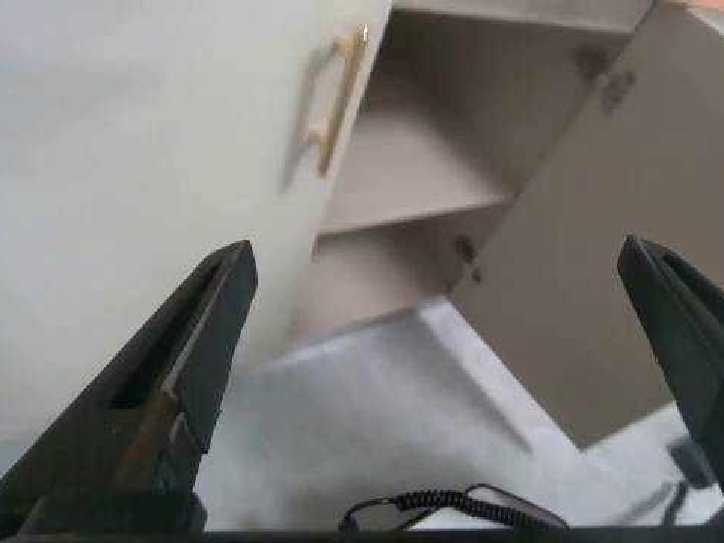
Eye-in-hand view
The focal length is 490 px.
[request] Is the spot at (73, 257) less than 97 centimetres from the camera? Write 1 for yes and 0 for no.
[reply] 1
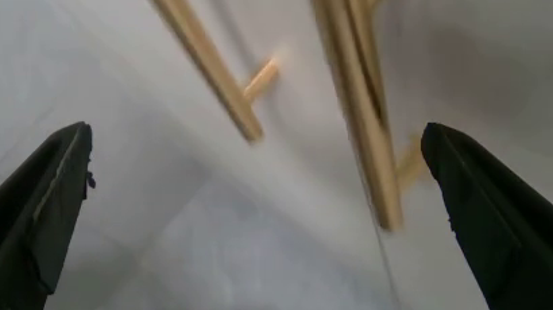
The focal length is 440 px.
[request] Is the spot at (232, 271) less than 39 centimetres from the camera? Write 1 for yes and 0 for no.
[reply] 0
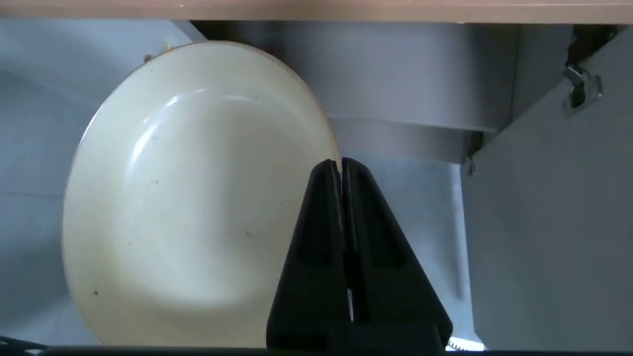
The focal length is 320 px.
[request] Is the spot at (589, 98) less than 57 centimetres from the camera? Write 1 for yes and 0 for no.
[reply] 1
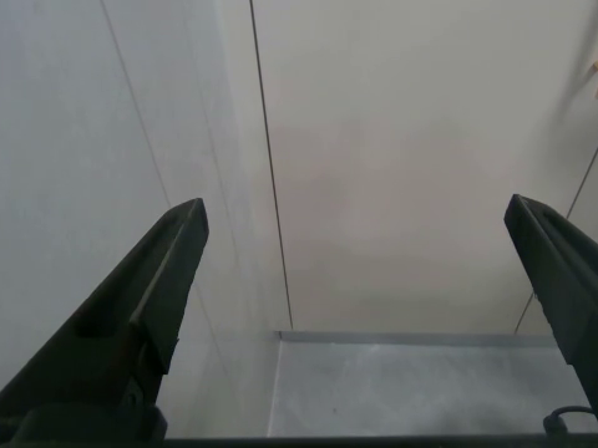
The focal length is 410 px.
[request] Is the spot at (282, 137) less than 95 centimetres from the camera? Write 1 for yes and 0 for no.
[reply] 1
